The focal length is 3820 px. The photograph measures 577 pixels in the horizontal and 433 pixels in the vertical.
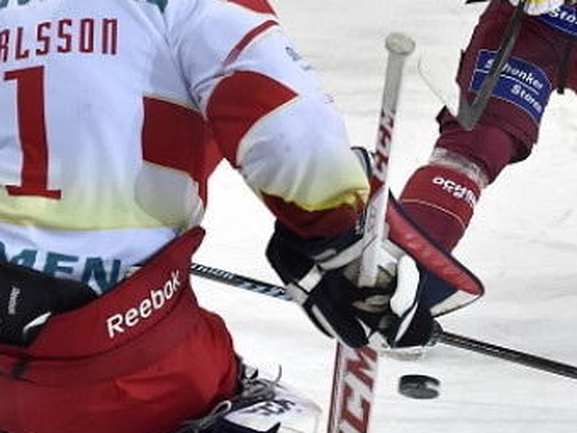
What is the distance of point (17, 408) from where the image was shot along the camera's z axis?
419cm

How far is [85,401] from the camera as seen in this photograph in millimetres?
4171

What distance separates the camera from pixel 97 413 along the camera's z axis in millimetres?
4183

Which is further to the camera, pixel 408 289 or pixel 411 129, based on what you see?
pixel 411 129

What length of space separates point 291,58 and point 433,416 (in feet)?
5.70

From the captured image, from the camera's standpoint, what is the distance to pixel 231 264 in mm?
7204

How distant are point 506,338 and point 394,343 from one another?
2308 mm

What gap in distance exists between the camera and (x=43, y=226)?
4104 mm

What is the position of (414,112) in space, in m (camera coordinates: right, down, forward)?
(0.33, -0.27, 9.84)

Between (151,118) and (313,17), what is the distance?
786 centimetres

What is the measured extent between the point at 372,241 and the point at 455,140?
94.0 inches

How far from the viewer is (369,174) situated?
422 cm

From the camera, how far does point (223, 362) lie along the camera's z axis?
14.5ft

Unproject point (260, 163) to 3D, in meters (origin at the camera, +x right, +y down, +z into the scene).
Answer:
(-0.03, -0.06, 4.00)

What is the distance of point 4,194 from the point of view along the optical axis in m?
4.11

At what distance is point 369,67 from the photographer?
10659mm

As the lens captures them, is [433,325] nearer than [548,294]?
Yes

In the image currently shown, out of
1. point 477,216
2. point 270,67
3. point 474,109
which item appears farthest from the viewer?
point 477,216

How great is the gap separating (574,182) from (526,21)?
191cm

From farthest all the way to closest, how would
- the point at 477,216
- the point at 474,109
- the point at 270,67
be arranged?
the point at 477,216
the point at 474,109
the point at 270,67

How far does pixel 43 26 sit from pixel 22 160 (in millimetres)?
145

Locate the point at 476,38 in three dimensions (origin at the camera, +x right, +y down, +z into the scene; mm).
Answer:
(338, -321, 6875)

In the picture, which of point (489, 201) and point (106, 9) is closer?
point (106, 9)
